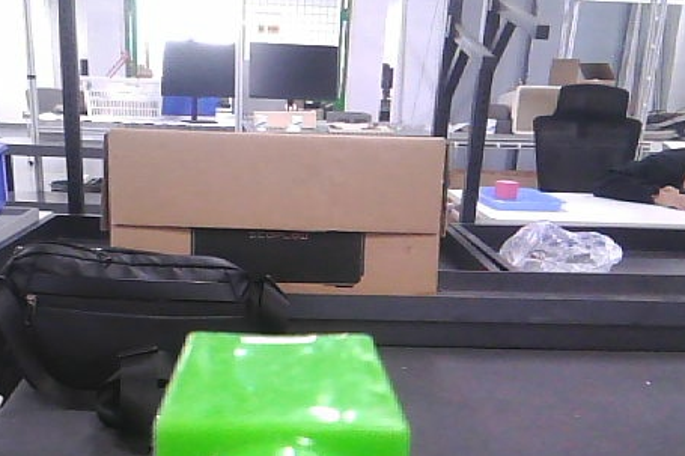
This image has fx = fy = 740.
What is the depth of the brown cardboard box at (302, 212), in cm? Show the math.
True size ≈ 44.6 cm
Edges: (108, 207), (441, 216)
Size in pixels = √((441 - 108)² + (216 - 207)²) = 333 px
Depth = focal length · true size / size in pixels = 740 · 44.6 / 333 = 99.1 cm
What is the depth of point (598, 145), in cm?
306.2
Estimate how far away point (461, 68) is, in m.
1.80
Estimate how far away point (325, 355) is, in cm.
10.2
